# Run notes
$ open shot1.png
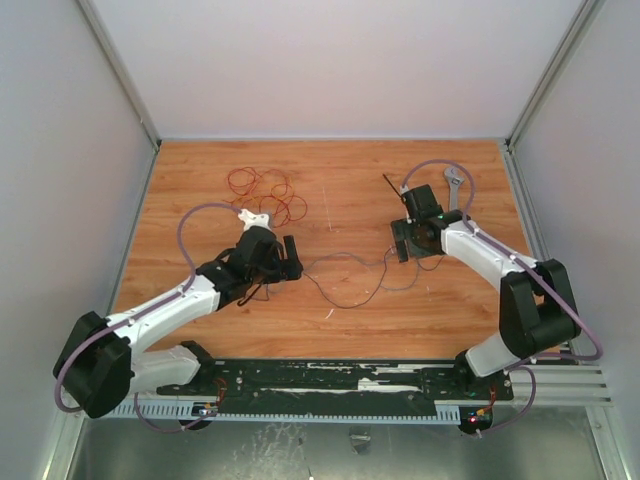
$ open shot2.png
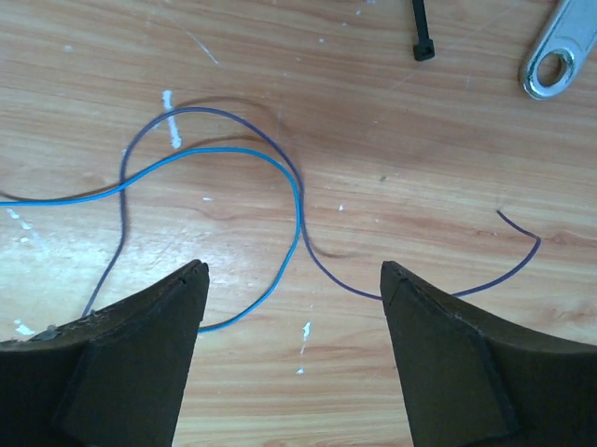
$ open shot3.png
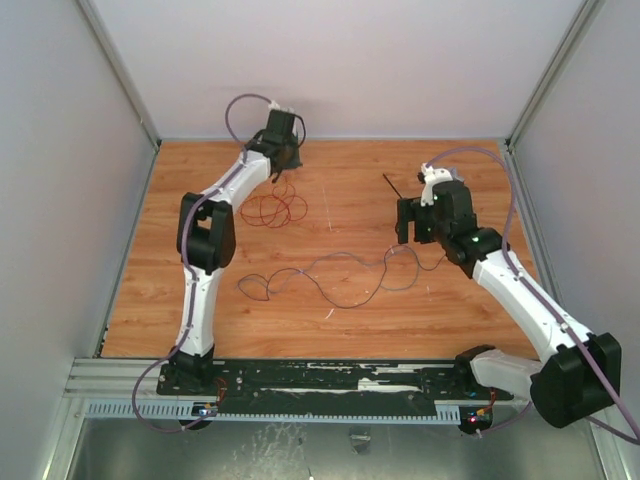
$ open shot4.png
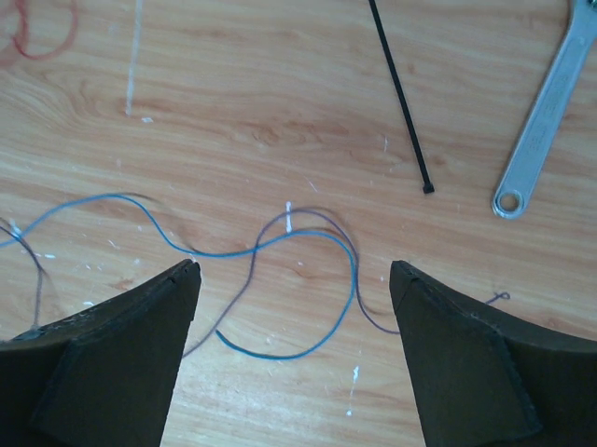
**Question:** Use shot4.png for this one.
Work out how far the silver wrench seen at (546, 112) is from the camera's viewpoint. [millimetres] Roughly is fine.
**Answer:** Roughly 295 mm from the viewpoint.

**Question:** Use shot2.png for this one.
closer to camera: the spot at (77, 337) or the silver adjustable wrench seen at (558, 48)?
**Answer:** The spot at (77, 337) is closer.

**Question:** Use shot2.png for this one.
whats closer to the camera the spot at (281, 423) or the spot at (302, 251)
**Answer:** The spot at (302, 251), it seems.

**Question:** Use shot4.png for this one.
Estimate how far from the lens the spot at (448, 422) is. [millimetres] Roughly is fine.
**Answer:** That's 93 mm.

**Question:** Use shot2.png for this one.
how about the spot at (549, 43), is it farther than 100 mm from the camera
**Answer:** yes

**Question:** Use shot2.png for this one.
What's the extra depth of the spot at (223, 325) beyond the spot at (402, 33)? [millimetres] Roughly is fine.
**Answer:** 49 mm farther.

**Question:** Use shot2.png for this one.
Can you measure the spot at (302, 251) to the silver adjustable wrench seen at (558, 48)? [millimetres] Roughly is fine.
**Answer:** It comes to 158 mm.

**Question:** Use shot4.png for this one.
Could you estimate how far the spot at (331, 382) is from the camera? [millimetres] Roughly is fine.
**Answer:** 302 mm.

